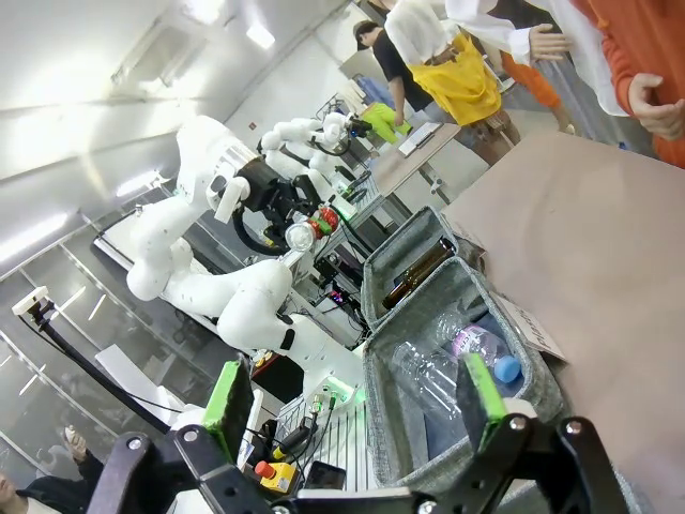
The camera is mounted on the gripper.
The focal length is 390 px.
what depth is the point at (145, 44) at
217.9 cm, roughly.
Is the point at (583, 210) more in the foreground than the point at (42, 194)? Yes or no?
yes
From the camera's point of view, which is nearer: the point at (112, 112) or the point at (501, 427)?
Should be the point at (501, 427).
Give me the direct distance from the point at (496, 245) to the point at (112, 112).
Around 320.2 cm.
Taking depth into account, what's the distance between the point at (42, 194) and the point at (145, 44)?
Roughly 162.8 cm in a straight line.
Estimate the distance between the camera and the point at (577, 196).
I'd estimate 59.0 cm.
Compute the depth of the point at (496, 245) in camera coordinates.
Roughly 70.2 cm from the viewpoint.
